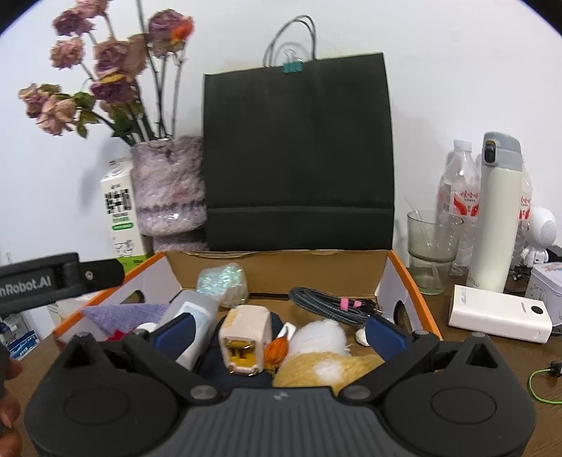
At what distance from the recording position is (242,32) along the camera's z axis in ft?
1.128

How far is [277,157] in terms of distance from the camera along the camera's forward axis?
12.62 inches

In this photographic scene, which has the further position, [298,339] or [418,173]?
[418,173]

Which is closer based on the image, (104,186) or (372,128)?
(372,128)

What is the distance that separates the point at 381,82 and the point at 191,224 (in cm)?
32.8

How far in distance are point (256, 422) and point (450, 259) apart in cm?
35.6

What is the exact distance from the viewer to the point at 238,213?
35.1cm

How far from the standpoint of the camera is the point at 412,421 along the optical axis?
0.136 feet

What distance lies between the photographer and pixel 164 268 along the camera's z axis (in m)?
0.365

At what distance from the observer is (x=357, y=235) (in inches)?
12.71

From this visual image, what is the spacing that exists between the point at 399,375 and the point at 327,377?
99 mm

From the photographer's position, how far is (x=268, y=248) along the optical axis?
35.8 centimetres

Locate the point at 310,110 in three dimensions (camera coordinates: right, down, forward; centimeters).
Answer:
(3.6, -18.0, 29.3)

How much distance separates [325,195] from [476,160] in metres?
0.284

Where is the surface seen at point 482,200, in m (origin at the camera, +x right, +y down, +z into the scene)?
(0.265, -0.069, 0.266)

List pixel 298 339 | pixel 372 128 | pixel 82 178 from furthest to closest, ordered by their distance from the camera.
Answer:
1. pixel 82 178
2. pixel 372 128
3. pixel 298 339

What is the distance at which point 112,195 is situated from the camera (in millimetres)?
395

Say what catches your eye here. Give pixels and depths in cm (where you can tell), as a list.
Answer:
- braided cable [327, 304]
- translucent bottle [195, 316]
- glass [430, 251]
- black paper bag [299, 158]: 31.5 cm
- beige charger block [246, 334]: 18.6 cm
- purple cloth [123, 313]: 23.6 cm
